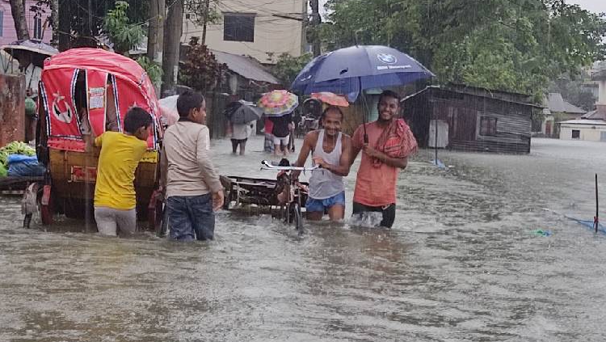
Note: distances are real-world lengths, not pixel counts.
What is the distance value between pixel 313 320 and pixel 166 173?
287 cm

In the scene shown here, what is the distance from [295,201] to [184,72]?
923 inches

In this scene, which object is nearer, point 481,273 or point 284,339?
point 284,339

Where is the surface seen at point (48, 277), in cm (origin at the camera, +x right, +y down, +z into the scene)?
(-185, 77, 651)

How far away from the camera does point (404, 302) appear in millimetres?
6401

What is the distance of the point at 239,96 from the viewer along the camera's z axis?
135 feet

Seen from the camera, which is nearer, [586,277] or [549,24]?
[586,277]

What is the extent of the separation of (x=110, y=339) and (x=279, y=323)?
108cm

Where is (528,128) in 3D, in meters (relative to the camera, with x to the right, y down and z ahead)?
(9.56, -1.78, 37.98)

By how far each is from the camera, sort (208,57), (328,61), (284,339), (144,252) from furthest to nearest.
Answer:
(208,57), (328,61), (144,252), (284,339)

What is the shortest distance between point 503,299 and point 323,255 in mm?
1987

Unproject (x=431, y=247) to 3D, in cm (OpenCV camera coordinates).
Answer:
(136, 81, 953)

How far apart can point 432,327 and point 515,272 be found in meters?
2.73

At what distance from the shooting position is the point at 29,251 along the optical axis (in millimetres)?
7548

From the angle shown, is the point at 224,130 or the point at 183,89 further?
the point at 224,130

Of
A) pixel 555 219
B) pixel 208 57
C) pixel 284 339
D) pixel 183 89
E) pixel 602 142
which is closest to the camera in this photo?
pixel 284 339

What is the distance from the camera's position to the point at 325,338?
5278 millimetres

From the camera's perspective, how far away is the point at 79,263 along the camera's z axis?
7.00 m

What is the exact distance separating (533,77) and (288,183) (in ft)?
132

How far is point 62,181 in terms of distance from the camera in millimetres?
8893

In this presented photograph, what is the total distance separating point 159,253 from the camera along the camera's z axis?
301 inches

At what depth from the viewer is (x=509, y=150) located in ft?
124

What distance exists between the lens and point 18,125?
14.2 meters
